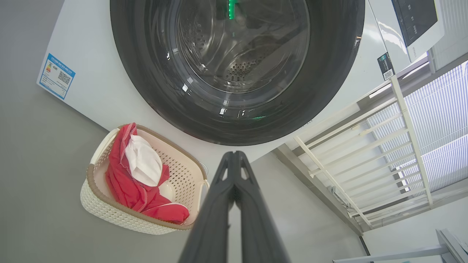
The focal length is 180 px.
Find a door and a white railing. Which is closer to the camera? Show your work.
Door: pixel (329, 80), depth ~ 37.9 cm
White railing: pixel (365, 153), depth ~ 161.1 cm
Comparison: 37.9 < 161.1
Closer to the camera: door
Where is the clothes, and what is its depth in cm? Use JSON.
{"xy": [135, 182], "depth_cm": 43.1}
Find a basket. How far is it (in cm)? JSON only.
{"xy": [106, 211], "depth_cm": 35.6}
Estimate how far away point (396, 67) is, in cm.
39.8
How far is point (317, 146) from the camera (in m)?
1.66
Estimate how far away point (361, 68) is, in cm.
39.9
